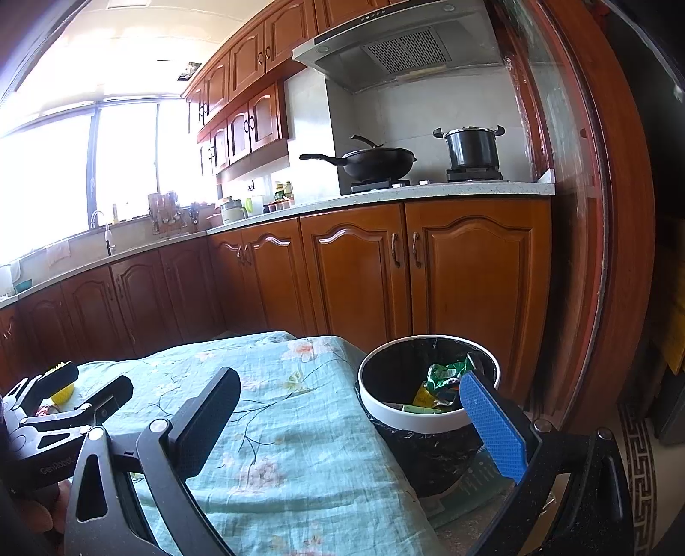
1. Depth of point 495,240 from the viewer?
~2.2ft
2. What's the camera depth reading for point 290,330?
~4.4ft
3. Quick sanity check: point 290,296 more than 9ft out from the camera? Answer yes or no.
No
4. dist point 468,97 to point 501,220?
~2.8ft
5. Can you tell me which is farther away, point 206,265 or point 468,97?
Point 206,265
